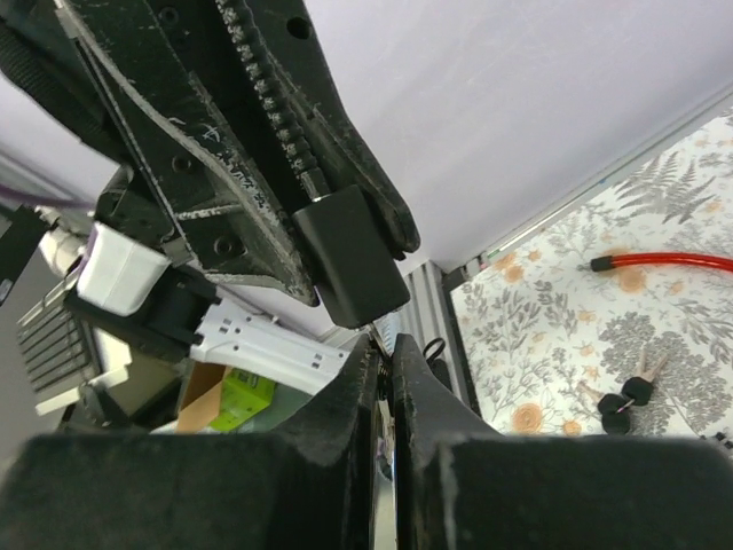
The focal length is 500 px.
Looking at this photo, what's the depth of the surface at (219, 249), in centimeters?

17.1

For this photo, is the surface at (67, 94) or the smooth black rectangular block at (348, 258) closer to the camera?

smooth black rectangular block at (348, 258)

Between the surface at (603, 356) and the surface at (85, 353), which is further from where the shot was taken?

surface at (85, 353)

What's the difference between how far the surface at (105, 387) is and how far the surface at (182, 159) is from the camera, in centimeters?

61.6

